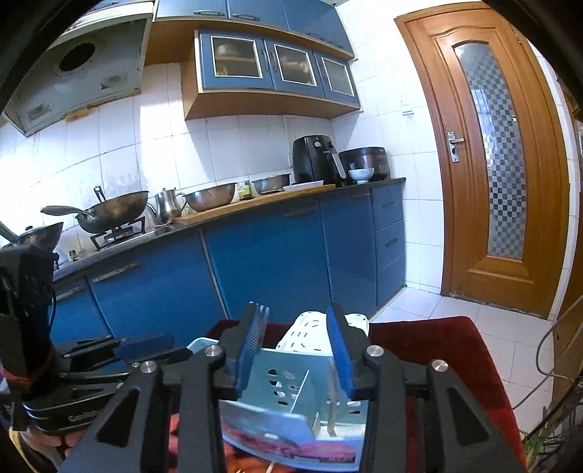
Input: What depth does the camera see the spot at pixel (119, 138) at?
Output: The spot at pixel (119, 138) sits about 74.5 cm away.
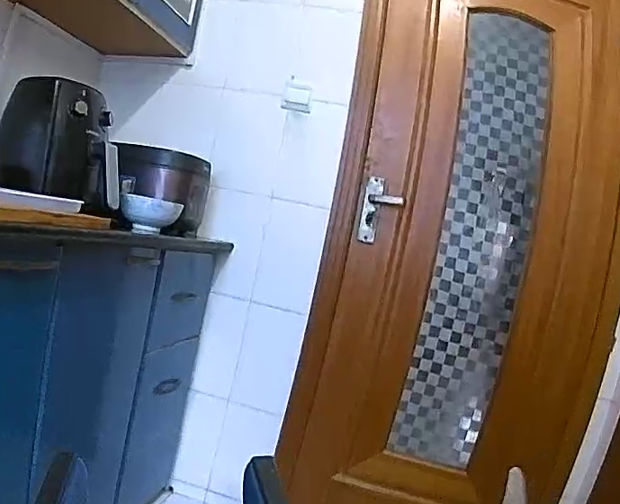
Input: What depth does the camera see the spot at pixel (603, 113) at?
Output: The spot at pixel (603, 113) sits about 143.1 cm away.
